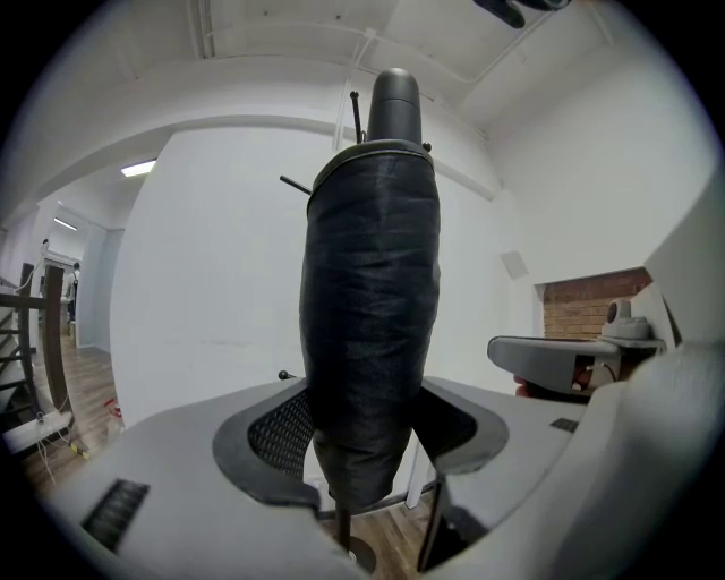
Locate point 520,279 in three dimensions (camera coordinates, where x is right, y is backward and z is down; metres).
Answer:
(1.236, -1.066, -0.085)

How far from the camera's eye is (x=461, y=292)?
36.47 inches

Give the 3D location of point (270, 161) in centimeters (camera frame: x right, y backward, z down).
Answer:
(-46.2, -66.7, -63.8)

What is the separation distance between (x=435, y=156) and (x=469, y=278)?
0.86m

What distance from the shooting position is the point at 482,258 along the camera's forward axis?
1037mm

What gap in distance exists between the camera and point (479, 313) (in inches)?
37.94

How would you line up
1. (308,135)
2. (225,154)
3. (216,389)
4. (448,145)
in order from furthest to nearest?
(448,145)
(308,135)
(225,154)
(216,389)

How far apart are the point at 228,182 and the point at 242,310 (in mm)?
603

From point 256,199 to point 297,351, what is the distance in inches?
26.57

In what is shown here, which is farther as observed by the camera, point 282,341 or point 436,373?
point 436,373

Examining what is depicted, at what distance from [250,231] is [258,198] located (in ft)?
0.54

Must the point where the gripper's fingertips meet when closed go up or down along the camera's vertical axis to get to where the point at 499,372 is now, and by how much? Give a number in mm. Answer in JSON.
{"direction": "down", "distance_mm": 551}

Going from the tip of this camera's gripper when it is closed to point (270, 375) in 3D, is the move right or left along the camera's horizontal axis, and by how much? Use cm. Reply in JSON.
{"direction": "left", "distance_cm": 36.9}

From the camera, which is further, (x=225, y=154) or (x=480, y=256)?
(x=480, y=256)

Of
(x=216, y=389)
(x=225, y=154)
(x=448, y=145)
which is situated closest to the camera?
(x=216, y=389)

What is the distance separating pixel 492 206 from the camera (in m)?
1.21

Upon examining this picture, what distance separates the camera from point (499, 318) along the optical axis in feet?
3.39

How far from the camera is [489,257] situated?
1.07 metres

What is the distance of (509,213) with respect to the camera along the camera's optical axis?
43.86 inches

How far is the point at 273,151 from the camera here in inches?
26.64

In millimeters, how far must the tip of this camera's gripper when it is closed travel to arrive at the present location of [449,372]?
950

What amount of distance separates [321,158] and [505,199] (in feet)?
4.99

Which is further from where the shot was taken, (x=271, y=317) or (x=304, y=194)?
(x=304, y=194)

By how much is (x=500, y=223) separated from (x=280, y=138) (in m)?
1.69

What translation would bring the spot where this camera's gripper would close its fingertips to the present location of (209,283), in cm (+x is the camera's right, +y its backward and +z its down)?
(-61.6, -42.9, -7.8)

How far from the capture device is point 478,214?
110.4 centimetres

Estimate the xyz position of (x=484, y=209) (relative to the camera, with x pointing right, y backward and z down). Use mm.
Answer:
(986, -1149, -663)
